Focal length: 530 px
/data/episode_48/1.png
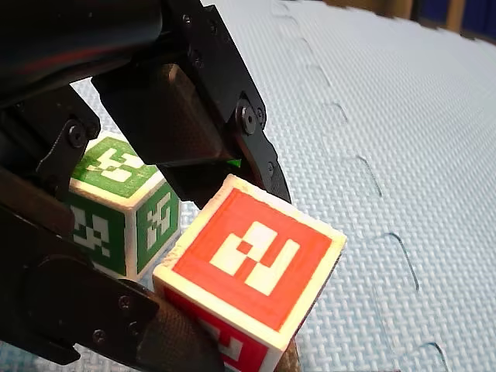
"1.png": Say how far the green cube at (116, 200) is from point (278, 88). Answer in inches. 6.9
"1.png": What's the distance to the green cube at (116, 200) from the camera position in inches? 5.7
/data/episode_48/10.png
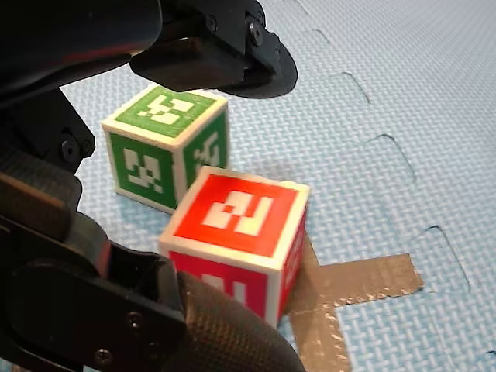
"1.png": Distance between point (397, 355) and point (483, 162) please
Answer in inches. 6.0
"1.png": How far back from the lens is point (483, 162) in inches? 10.1
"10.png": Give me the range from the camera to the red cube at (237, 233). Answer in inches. 5.2
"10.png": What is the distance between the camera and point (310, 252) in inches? 6.9
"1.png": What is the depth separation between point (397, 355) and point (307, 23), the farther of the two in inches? 9.7
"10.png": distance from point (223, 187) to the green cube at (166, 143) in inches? 1.2
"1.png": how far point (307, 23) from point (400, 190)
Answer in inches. 8.9
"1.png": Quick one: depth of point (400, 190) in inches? 9.0
